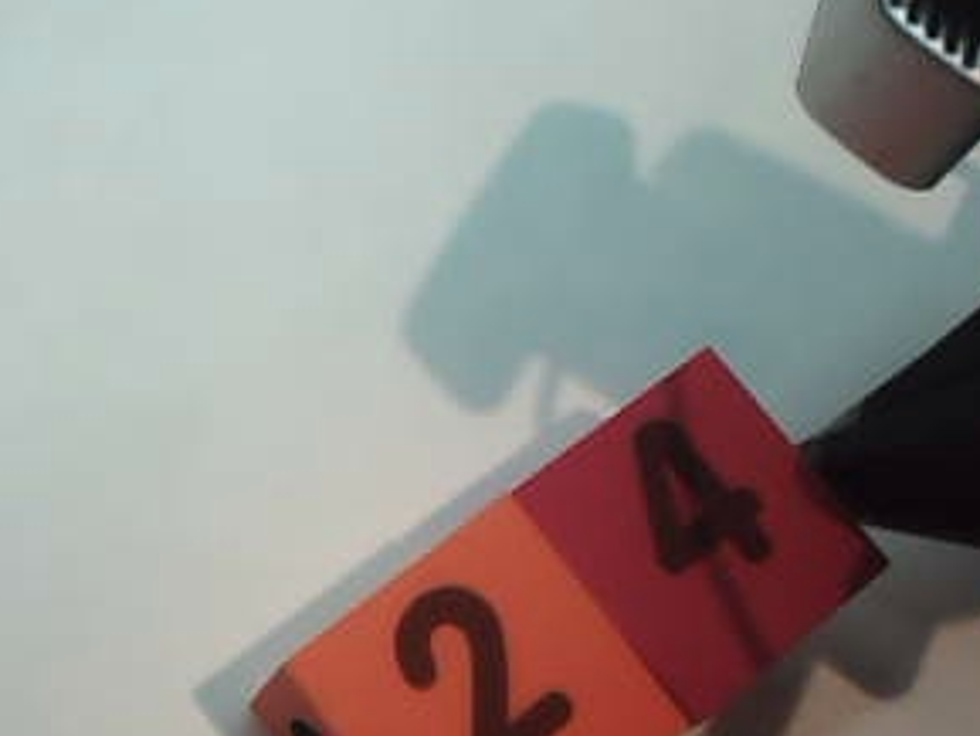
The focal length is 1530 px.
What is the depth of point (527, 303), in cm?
34.2
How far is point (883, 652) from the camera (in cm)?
32.3
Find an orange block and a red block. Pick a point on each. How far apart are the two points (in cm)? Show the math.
Orange block: at (483, 690), depth ~ 25.9 cm
Red block: at (686, 510), depth ~ 27.6 cm
Difference in the image plane ~ 4.8 cm
Depth difference = 27.6 - 25.9 = 1.7 cm
Distance = sqrt(difference in the image plane**2 + depth difference**2) = sqrt(4.8**2 + 1.7**2) = 5.1 cm
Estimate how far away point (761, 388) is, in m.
0.34
